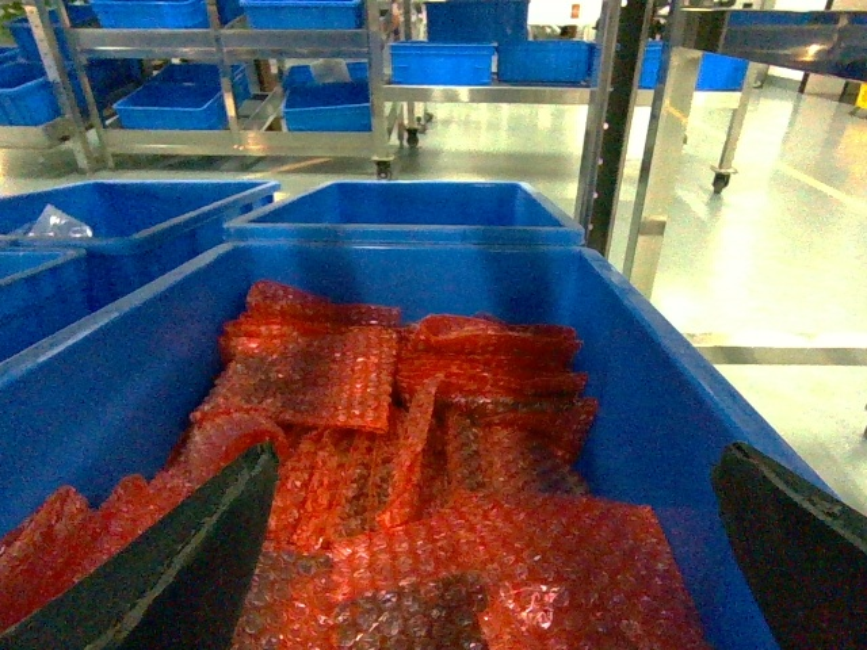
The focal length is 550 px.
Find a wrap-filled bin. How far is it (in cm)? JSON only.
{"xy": [356, 210], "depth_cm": 95.7}
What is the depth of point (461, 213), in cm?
94.5
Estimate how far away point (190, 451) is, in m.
0.351
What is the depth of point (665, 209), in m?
0.746
